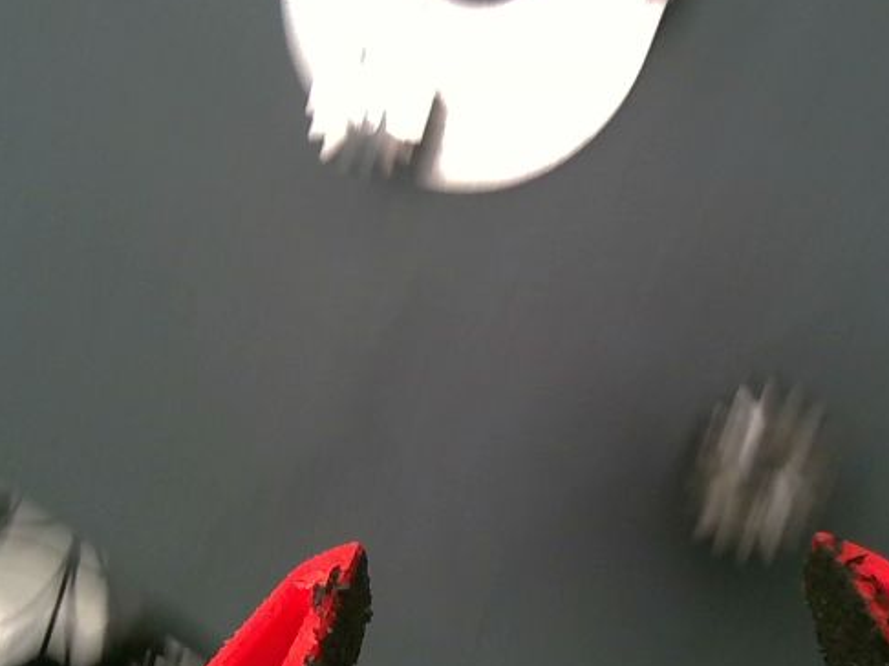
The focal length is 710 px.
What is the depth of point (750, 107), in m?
0.243
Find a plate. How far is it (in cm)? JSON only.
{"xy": [536, 74], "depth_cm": 24.1}
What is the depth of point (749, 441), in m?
0.257
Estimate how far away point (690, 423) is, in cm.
26.2
